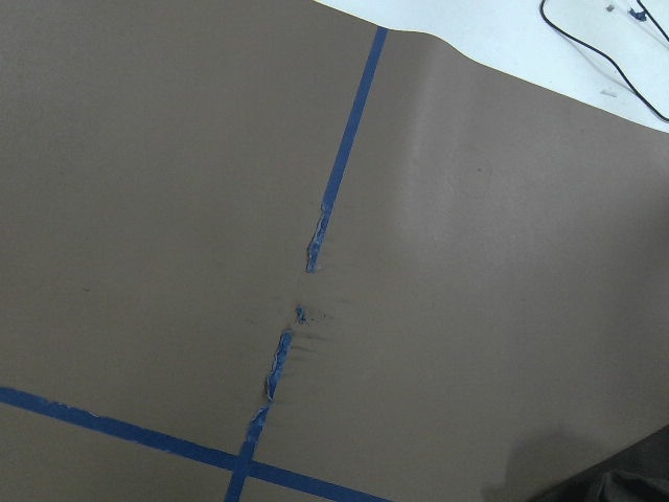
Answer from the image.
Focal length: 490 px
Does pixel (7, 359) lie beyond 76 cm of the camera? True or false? False
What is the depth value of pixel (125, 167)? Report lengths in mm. 378 mm
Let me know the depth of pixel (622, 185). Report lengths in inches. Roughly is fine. 18 in
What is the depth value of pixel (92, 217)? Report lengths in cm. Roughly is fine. 36 cm
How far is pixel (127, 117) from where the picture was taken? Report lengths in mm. 392 mm
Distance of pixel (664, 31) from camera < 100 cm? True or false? True
